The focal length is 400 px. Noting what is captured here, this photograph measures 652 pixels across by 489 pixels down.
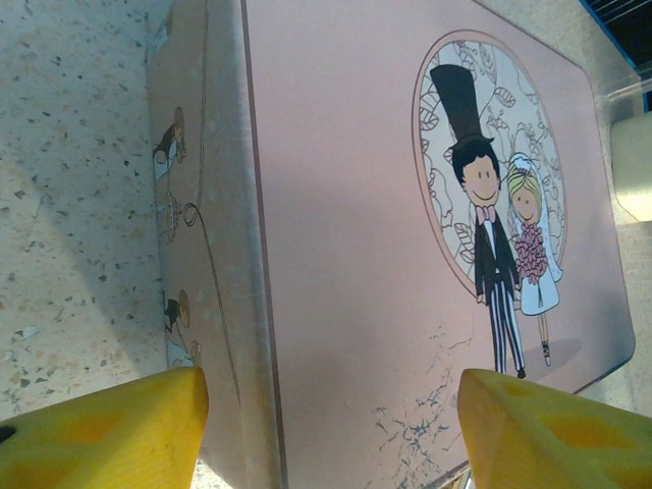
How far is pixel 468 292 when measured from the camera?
0.453 feet

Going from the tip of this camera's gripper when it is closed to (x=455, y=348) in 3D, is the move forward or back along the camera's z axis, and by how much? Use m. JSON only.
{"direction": "forward", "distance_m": 0.037}

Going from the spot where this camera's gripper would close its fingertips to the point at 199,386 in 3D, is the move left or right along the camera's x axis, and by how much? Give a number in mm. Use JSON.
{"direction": "left", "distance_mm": 30}

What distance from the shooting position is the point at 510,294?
155mm

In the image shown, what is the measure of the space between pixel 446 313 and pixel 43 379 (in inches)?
5.34

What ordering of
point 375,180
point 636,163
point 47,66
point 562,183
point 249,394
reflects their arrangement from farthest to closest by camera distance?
1. point 636,163
2. point 562,183
3. point 47,66
4. point 375,180
5. point 249,394

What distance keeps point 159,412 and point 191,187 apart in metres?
0.07

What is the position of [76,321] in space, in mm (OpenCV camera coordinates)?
(-88, 27, 139)

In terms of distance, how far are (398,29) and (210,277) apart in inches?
4.02

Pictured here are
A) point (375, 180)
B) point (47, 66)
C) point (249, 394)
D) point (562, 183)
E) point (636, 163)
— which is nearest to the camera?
point (249, 394)

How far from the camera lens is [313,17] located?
11.2 cm

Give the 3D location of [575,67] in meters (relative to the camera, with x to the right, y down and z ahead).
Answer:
(0.145, -0.102, 0.228)

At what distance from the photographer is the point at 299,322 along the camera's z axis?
0.10 m

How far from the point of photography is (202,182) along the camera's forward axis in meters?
0.12

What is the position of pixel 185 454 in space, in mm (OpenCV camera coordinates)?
(-29, 44, 82)

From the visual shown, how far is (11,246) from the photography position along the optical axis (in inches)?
5.13

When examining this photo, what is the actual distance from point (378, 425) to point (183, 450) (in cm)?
5.0

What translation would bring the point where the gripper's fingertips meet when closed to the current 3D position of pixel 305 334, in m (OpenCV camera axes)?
(-0.006, -0.012, 0.003)

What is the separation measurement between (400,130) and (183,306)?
0.09m

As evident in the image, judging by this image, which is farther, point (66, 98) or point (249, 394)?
point (66, 98)

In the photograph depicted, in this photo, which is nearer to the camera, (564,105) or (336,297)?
(336,297)

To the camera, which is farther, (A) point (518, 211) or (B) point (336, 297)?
(A) point (518, 211)

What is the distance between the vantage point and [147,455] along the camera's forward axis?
0.07m

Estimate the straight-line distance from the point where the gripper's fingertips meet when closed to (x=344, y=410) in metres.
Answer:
0.01

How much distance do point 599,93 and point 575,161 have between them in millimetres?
419

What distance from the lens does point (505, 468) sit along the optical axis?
0.07m

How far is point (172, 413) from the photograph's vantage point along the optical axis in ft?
0.25
